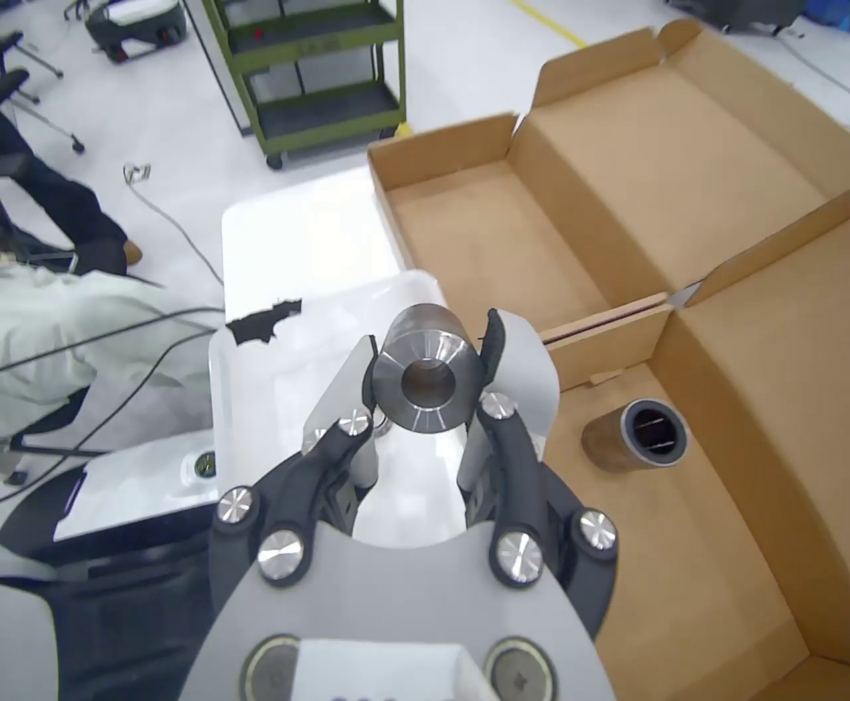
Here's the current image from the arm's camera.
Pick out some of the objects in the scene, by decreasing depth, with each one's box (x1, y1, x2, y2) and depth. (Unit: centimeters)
1. green utility cart: [203, 0, 406, 170], 130.6 cm
2. open cardboard box: [369, 20, 850, 342], 33.5 cm

